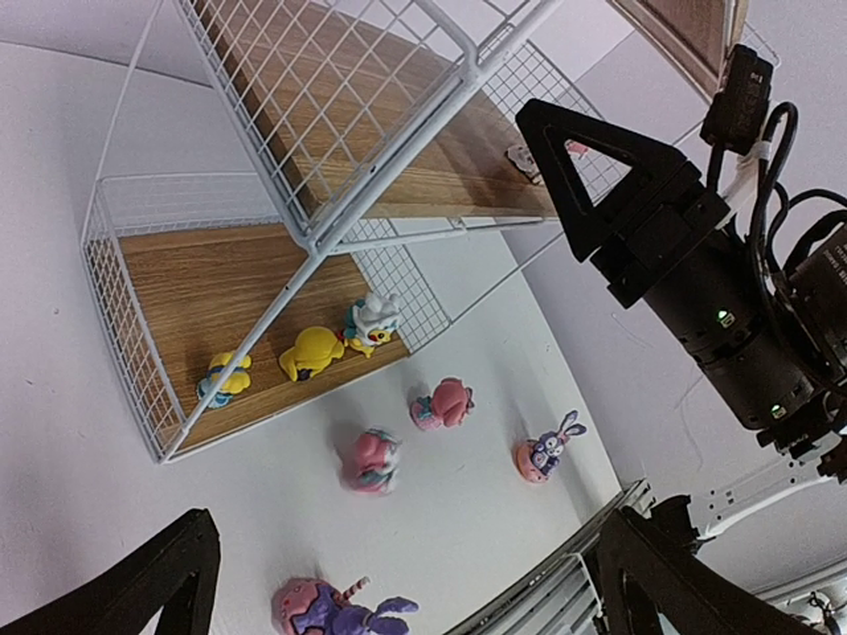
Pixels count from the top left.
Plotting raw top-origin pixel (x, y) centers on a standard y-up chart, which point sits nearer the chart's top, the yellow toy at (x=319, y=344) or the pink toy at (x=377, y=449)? The pink toy.
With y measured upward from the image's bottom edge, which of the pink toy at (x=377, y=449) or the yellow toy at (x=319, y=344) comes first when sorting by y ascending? The pink toy.
